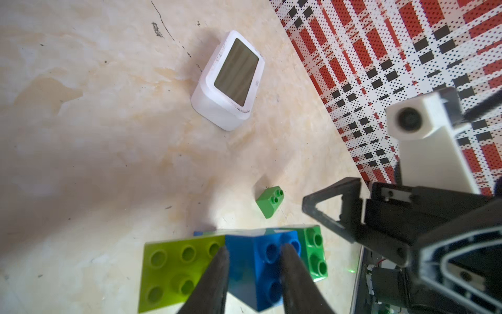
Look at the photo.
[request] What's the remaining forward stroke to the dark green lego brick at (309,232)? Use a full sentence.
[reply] Looking down the gripper's axis, the fingertips are behind the dark green lego brick at (309,232) by 2.7 cm.
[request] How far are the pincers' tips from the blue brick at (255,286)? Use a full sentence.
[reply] The blue brick at (255,286) is located 1.4 cm from the end effector's fingertips.
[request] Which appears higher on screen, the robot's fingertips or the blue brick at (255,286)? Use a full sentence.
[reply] In the photo, the robot's fingertips appear higher than the blue brick at (255,286).
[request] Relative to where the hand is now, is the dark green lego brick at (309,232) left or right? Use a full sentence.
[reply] The dark green lego brick at (309,232) lies to the gripper's right.
